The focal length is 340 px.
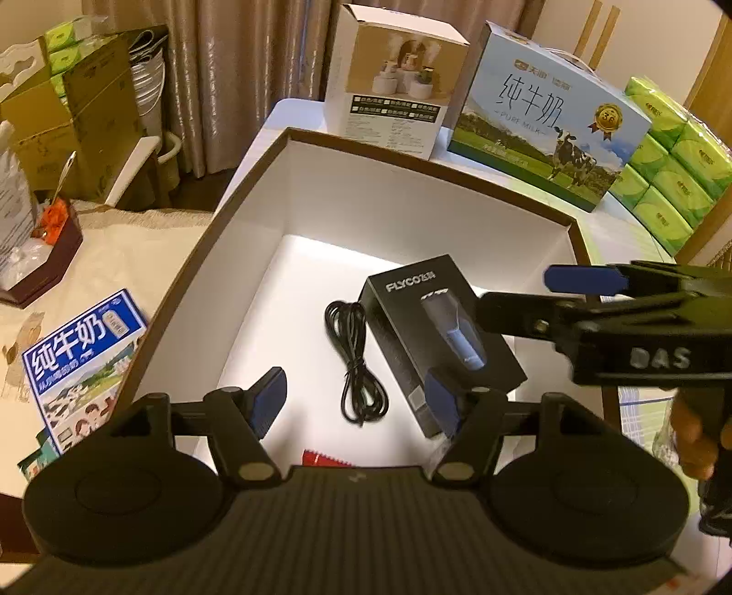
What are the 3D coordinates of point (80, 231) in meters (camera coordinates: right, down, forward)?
(-0.643, -0.139, 0.587)

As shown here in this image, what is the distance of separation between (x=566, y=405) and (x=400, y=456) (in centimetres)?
17.0

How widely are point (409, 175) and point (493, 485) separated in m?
0.225

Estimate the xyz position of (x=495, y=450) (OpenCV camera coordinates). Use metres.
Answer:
(0.031, 0.036, 0.067)

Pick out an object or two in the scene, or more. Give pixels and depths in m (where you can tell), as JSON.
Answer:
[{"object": "small milk carton", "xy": [78, 357], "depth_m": 0.358}, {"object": "beige product box", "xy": [389, 77], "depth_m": 0.321}, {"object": "red packet", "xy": [325, 461]}, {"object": "blue milk carton", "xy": [544, 119], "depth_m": 0.376}, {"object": "coiled black cable", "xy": [356, 362]}, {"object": "black FLYCO shaver box", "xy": [439, 338], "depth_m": 0.234}]

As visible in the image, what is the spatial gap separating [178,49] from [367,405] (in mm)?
1379

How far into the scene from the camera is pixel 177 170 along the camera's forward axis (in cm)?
124.1

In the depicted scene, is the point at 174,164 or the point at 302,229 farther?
the point at 174,164

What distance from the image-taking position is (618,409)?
0.476 ft

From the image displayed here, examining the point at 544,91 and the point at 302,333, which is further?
the point at 544,91

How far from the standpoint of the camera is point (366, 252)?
31.8 centimetres

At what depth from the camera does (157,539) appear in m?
0.037

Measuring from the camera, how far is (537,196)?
0.450m

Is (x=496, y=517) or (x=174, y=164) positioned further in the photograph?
(x=174, y=164)

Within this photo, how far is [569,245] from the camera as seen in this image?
0.235 metres

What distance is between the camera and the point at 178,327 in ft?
0.500

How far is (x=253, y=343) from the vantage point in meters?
0.254

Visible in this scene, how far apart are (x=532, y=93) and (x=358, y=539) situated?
0.490 meters
